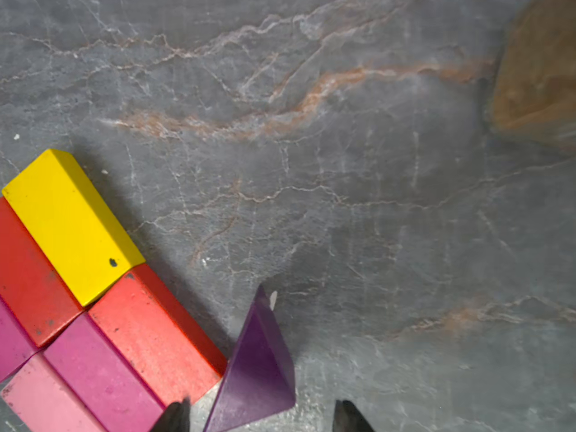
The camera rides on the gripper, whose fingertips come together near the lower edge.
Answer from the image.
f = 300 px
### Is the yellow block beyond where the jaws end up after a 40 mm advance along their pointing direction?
Yes

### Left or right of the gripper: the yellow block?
Left

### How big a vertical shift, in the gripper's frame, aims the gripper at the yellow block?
41 mm up

